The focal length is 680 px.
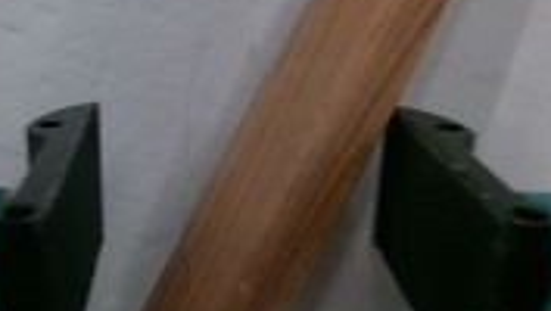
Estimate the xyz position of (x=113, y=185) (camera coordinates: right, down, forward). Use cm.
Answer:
(-2.7, 0.5, 11.1)

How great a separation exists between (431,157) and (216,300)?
3.2 cm

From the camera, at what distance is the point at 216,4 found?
4.51 inches

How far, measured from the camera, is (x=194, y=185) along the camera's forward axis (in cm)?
11.2

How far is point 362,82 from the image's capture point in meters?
0.094

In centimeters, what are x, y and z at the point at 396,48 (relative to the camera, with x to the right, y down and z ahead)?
(1.6, -1.5, 9.6)

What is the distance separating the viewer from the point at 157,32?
0.114m

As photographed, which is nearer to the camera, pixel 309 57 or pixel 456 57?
pixel 309 57

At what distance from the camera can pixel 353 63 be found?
9.4 centimetres

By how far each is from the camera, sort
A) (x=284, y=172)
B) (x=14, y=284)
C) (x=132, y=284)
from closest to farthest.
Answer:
1. (x=14, y=284)
2. (x=284, y=172)
3. (x=132, y=284)

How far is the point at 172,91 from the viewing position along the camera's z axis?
0.113 m

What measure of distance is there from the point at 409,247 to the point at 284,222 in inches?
0.64

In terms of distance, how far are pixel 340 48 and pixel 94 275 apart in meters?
0.052

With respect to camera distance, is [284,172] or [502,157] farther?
[502,157]

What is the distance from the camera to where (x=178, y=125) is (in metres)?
0.113

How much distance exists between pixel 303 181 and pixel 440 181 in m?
0.018

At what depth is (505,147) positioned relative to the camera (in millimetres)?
116

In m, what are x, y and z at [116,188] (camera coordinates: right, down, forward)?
(-0.027, 0.005, 0.111)

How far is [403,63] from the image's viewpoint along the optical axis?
0.097 meters

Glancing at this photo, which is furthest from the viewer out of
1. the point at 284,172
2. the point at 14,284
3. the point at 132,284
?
the point at 132,284

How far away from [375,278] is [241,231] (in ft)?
0.113
